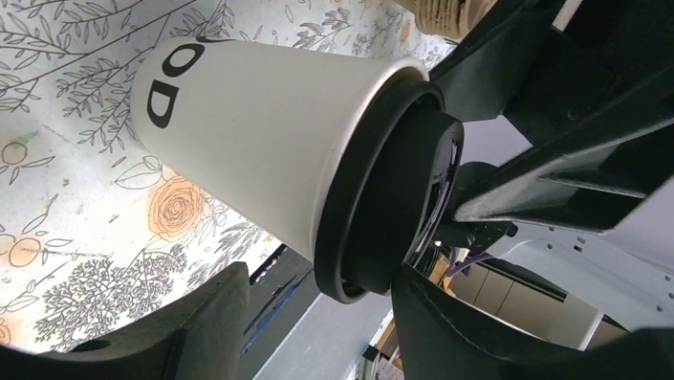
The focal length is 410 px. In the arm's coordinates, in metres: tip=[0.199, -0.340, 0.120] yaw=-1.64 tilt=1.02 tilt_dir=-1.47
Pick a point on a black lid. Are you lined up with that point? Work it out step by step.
Black lid: at (391, 186)
Where the gripper would land if lowered vertically: (321, 265)
Gap right in the picture ≈ 0.011 m
Gap up in the picture ≈ 0.037 m
Picture right, in the arm's axes = (cos(yaw), sin(yaw)) = (cos(-1.64), sin(-1.64)) = (-0.069, -0.998)
Picture up, in the arm's axes = (-sin(yaw), cos(yaw)) = (0.998, -0.069)
Move = gap right × picture right + gap up × picture up = 0.011 × (-0.069, -0.998) + 0.037 × (0.998, -0.069) = (0.036, -0.014) m
New position = tip + move = (0.199, -0.340) + (0.036, -0.014) = (0.235, -0.354) m
Distance to move = √(0.036² + (-0.014)²) = 0.039 m
Lined up (within 0.02 m)? 0.039 ≥ 0.02, so no
